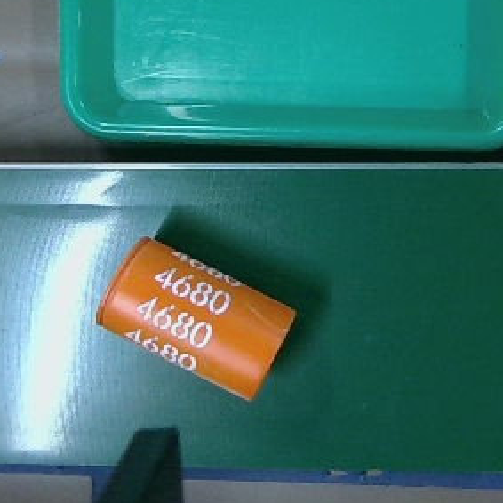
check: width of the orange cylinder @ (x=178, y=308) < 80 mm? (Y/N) Y
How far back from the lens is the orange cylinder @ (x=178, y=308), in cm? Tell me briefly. Measured from the camera, the orange cylinder @ (x=178, y=308) is 37.6 cm away.
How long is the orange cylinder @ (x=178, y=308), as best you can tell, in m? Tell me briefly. From one end to the other, the orange cylinder @ (x=178, y=308) is roughly 0.081 m.
